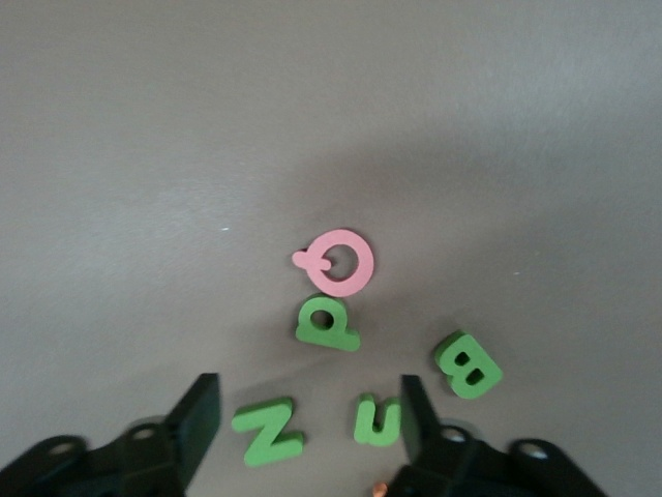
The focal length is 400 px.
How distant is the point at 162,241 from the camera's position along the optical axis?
0.199 metres

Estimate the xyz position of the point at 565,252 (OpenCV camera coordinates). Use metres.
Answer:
(0.118, 0.000, 0.203)

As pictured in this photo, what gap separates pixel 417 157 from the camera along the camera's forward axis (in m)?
0.195

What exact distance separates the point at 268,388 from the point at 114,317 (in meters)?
0.087

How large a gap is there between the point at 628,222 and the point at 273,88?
0.189 m

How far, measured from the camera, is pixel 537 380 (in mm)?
212

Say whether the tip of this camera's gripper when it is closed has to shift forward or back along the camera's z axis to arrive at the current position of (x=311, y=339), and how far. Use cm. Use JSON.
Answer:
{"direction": "forward", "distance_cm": 3.7}

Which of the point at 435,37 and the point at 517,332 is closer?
the point at 435,37

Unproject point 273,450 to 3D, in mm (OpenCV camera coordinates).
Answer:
(-32, 103, 208)

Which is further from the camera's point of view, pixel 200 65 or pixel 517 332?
pixel 517 332

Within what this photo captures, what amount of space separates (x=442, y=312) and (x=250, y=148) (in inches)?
4.97

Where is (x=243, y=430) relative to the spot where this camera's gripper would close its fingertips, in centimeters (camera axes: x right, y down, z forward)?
(-3.6, 2.9, 4.2)

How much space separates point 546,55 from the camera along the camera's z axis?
0.189 m

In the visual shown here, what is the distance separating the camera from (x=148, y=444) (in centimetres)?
10.6

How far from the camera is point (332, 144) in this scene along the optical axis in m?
0.194

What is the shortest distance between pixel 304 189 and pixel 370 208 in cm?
3.4

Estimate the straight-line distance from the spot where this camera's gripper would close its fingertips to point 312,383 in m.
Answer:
0.047

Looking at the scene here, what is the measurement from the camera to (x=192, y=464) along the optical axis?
0.415ft

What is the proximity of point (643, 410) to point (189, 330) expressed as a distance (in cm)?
24.6

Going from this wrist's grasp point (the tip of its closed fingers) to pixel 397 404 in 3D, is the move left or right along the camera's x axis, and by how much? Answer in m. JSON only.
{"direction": "right", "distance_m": 0.043}

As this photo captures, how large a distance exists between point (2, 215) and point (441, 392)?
0.240 metres

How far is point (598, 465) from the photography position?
0.220m

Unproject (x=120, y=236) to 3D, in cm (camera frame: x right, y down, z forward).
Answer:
(-10.7, -0.8, 19.9)

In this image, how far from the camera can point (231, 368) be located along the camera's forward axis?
0.209 metres
